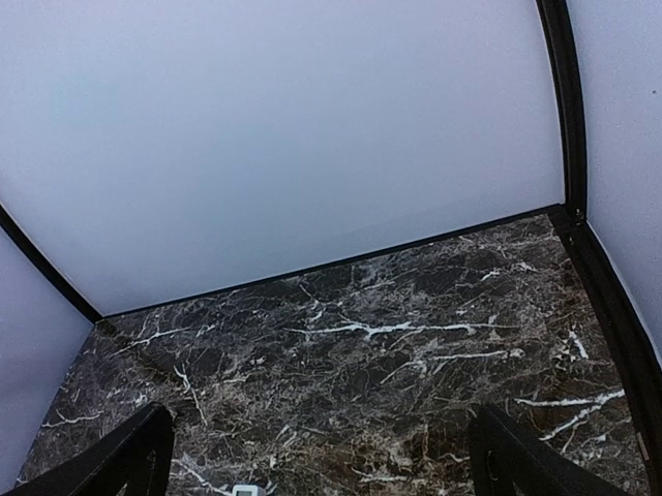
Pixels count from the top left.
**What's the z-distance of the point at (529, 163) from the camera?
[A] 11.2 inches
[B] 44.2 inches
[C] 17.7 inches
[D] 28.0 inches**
C

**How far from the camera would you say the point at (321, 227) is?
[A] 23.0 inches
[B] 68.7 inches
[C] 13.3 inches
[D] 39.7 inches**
A

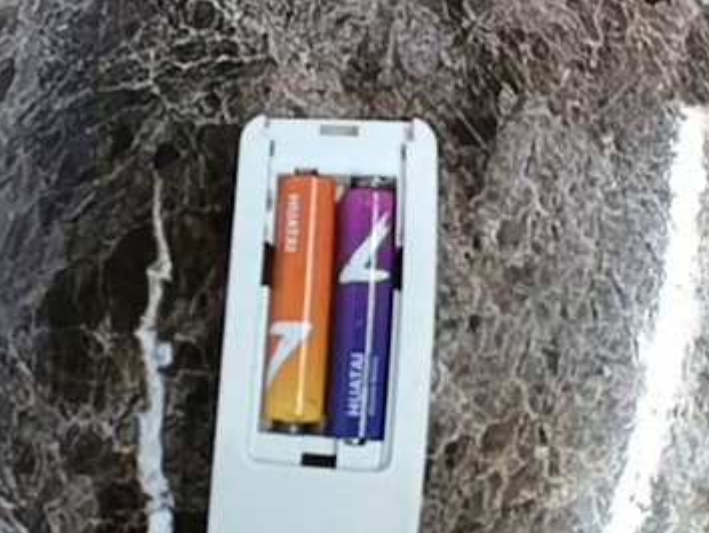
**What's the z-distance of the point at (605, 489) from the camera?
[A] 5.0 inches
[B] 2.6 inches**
A

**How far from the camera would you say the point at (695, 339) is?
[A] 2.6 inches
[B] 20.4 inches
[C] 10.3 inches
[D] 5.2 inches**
D

